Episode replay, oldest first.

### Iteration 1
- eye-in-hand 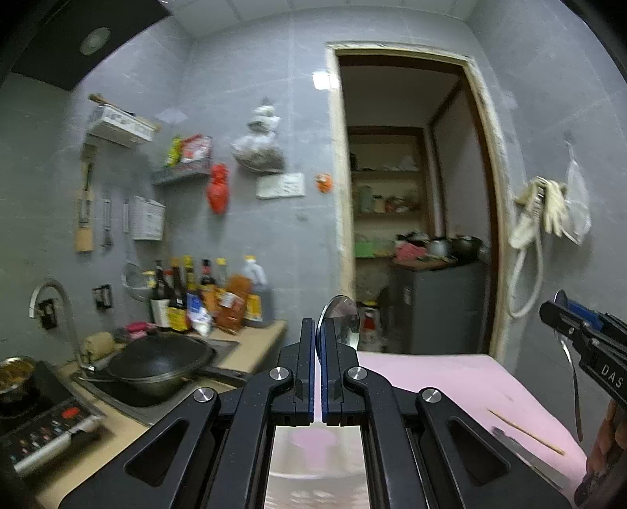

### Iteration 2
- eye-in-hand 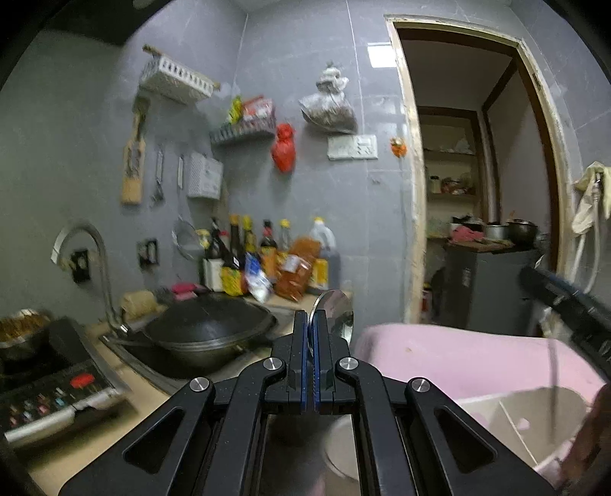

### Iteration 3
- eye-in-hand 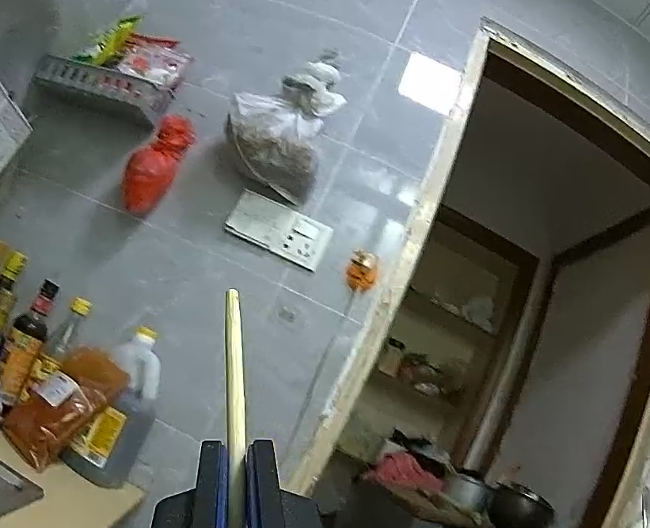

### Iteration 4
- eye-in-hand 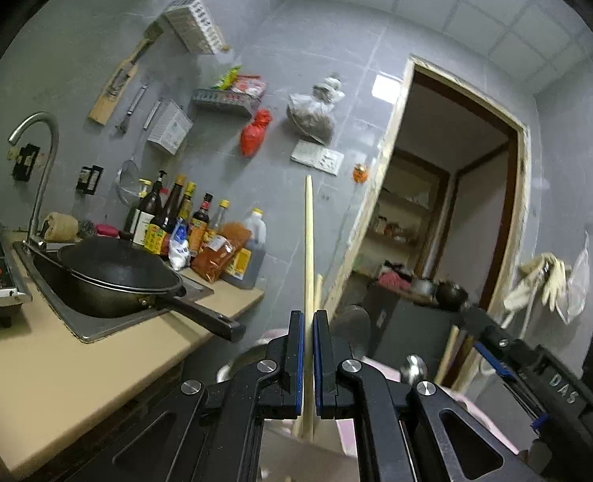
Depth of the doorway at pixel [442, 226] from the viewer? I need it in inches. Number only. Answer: 73.6
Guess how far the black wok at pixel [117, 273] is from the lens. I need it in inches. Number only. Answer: 13.3
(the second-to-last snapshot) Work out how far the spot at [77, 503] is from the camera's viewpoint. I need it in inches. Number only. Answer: 20.3
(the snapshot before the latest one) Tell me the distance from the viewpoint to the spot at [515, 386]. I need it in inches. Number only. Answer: 77.4
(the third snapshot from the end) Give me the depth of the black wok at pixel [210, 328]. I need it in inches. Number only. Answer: 15.9
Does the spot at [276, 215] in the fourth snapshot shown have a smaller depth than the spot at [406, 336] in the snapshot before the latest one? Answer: yes
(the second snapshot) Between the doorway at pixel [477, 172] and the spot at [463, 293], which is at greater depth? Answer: doorway at pixel [477, 172]
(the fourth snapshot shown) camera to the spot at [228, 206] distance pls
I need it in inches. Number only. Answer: 33.3
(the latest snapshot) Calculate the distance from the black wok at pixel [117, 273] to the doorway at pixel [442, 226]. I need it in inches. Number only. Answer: 87.5
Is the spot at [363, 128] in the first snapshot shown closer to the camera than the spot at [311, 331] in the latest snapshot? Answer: no
